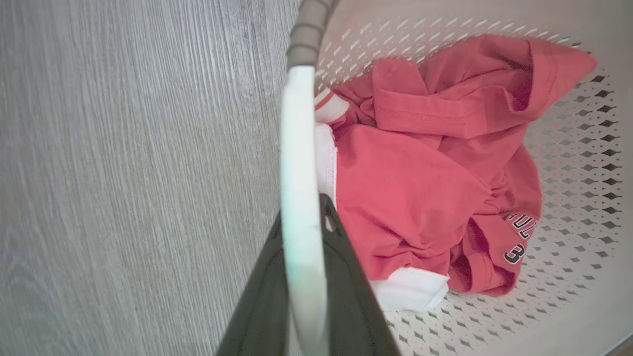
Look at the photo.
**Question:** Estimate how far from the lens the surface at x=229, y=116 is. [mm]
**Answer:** 215 millimeters

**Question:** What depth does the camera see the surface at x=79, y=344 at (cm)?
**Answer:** 18.5 centimeters

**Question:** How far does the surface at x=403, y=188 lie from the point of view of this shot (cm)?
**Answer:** 18.0 centimeters

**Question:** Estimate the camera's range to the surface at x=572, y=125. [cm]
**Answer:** 21.6 centimeters

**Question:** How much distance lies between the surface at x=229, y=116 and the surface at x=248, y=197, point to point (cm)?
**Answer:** 7.5 centimeters

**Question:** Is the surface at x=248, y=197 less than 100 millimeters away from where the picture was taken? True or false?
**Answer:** False

